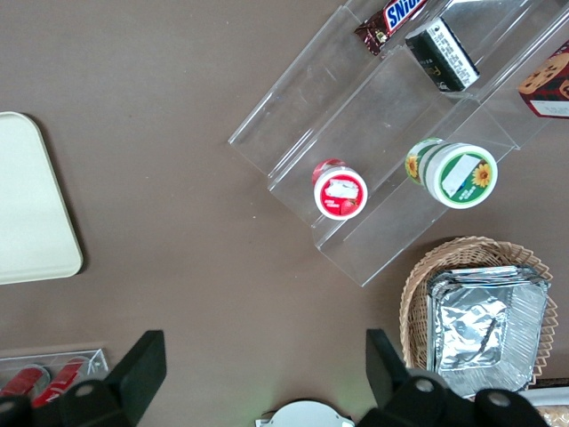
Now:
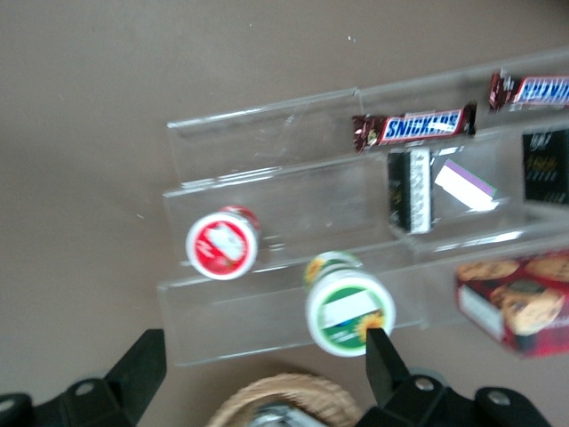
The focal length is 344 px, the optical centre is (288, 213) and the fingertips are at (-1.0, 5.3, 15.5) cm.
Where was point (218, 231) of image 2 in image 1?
[332, 187]
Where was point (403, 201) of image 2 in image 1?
[443, 70]
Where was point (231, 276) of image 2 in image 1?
[360, 208]
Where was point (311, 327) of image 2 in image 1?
[443, 202]
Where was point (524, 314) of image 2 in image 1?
out of view
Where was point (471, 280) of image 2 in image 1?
[537, 90]
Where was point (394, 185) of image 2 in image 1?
[428, 62]
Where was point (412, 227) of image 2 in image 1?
[463, 83]
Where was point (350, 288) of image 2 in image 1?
[452, 161]
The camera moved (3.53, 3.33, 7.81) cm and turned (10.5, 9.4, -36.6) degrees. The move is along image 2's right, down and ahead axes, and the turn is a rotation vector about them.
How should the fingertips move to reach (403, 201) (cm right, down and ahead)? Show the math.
Match in image 1: (443, 70)
Lens distortion: small
With the camera's turn undone = (443, 70) rotated by (-10.5, -9.4, 36.6) degrees = (409, 233)
Shift in y = 233 − 201 = 32 px
Pixels from centre = 233 − 213 = 20 px
Depth = (focal length × move down − pixels from centre × move ahead) / shift = (344 × 3.33 − 20 × 7.81) / 32 = (1145.52 − 156.2) / 32 = 989.32 / 32 = 30.9 cm
Right of the camera = (x − centre x) × depth / focal length = (403 − 288) × 30.9 / 344 = 10.3 cm
Down from the camera = (y − centre y) × depth / focal length = (201 − 213) × 30.9 / 344 = -1.1 cm
From the fingertips = (right, down, depth) − fingertips = (10.3, -1.1, 30.9) − (-1.0, 5.3, 15.5) = (11.3, -6.4, 15.4) cm
Between the fingers? no
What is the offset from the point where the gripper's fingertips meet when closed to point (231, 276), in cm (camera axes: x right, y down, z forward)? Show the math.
Match in image 1: (360, 208)
Lens distortion: small
With the camera's turn undone = (360, 208) rotated by (-10.5, -9.4, 36.6) degrees = (276, 294)
Shift in x = 276 − 231 = 45 px
Pixels from centre = 276 − 288 = -12 px
Depth = (focal length × move right − pixels from centre × move ahead) / shift = (344 × 3.53 − (-12) × 7.81) / 45 = (1214.32 − (-93.72)) / 45 = 1308.04 / 45 = 29.1 cm
Right of the camera = (x − centre x) × depth / focal length = (231 − 288) × 29.1 / 344 = -4.8 cm
Down from the camera = (y − centre y) × depth / focal length = (276 − 213) × 29.1 / 344 = 5.3 cm
From the fingertips = (right, down, depth) − fingertips = (-4.8, 5.3, 29.1) − (-1.0, 5.3, 15.5) = (-3.8, 0.0, 13.6) cm
Between the fingers? no
